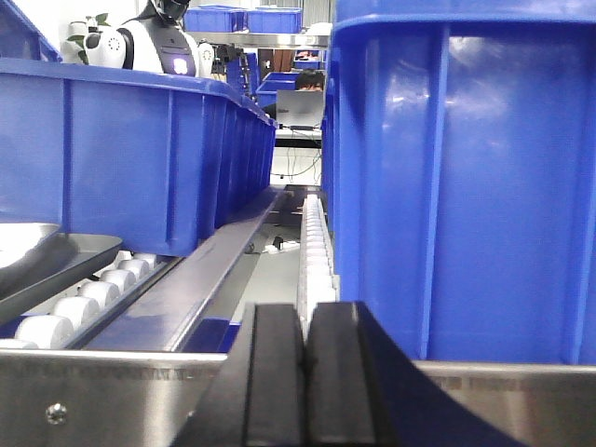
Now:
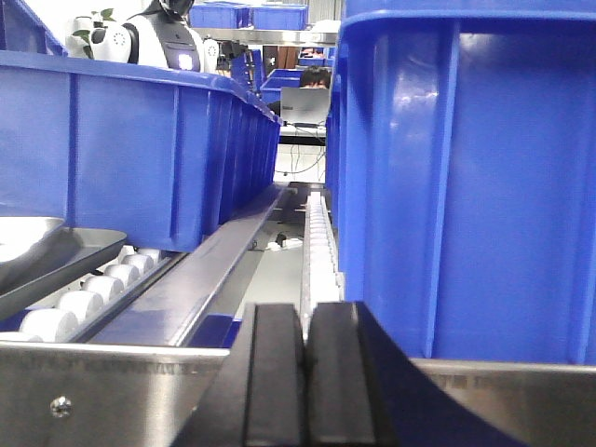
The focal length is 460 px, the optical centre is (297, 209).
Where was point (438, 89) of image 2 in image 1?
[429, 92]
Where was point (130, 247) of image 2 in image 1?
[127, 252]
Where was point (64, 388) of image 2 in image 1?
[59, 395]
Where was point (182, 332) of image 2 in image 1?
[178, 338]
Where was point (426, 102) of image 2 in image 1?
[417, 105]
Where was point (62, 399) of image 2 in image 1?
[58, 405]
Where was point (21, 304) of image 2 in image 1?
[17, 311]
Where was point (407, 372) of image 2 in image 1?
on the gripper
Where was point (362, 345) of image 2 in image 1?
on the gripper
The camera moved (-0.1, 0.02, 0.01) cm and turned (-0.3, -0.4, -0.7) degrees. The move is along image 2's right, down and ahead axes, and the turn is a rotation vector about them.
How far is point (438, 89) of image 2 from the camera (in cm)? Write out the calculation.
Match in image 1: (429, 92)
Lens distortion: small
Without the rotation = (429, 92) rotated by (0.3, 0.4, 0.7) degrees = (434, 91)
Parallax in x = 434 - 438 = -4 px, too small to triangulate
Depth: about 19.5 cm
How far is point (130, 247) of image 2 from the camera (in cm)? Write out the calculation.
Match in image 1: (127, 252)
Lens distortion: small
Without the rotation = (127, 252) rotated by (0.3, 0.4, 0.7) degrees = (130, 247)
Parallax in x = 130 - 130 = 0 px, too small to triangulate
Depth: about 45.4 cm
